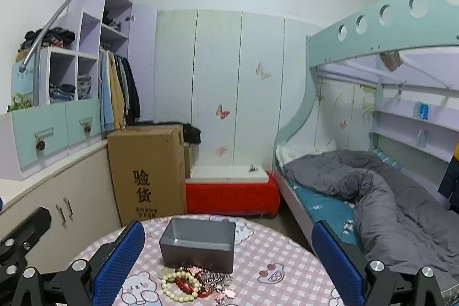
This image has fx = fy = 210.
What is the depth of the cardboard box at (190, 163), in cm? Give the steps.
Actual span ≈ 26.2 cm
Opposite edges: (190, 143), (190, 175)
Span in the image = 175 - 143 = 32 px
Distance = focal length · actual span / span in the image = 210 · 26.2 / 32 = 171.9 cm
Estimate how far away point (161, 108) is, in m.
1.768
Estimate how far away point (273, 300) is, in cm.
30.9
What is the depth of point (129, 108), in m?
1.476
